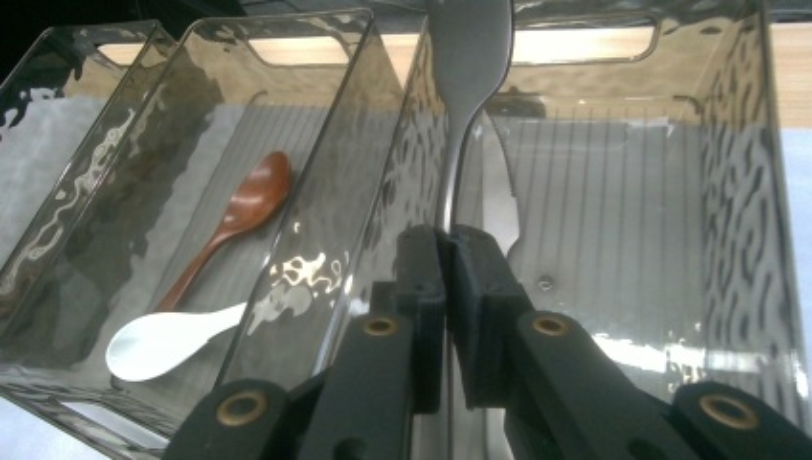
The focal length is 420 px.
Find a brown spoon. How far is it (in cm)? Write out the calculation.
Location: (261, 194)
Opposite edges: (163, 312), (288, 162)
Apparent span = sqrt((288 - 163)^2 + (312 - 162)^2) = 195 px
Real span: about 13.5 cm
Depth = focal length * real span / apparent span = 420 * 13.5 / 195 = 29.1 cm
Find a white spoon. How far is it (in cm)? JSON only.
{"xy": [161, 338], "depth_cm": 26.8}
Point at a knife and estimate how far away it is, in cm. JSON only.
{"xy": [500, 206], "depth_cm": 25.0}
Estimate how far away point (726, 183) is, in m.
0.188
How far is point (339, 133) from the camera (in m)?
0.232
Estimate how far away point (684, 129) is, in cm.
24.0
